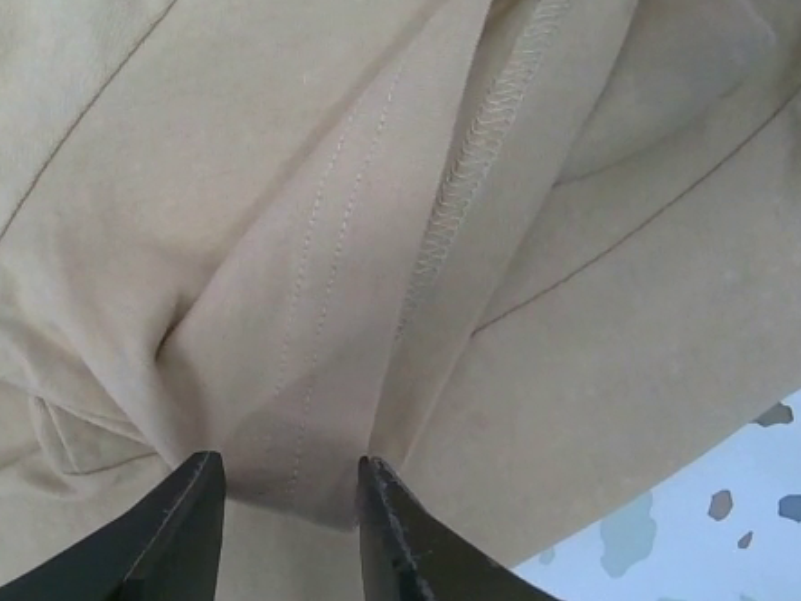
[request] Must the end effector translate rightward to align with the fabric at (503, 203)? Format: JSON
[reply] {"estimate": true}
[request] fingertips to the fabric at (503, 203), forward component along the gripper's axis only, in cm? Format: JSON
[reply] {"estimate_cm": 4.9}
